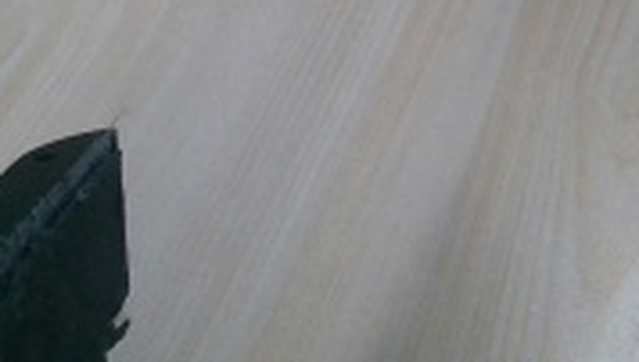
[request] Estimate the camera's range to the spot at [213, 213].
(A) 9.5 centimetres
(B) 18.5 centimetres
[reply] (B)
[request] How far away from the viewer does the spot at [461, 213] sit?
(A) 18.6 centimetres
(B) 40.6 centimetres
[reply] (A)
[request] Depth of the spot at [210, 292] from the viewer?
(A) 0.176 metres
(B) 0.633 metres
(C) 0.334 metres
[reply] (A)
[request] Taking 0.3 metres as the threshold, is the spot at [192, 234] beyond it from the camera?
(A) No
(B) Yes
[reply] (A)
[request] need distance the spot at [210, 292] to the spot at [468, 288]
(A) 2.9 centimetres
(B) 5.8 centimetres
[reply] (B)
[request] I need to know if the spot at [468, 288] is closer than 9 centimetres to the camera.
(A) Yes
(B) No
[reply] (B)
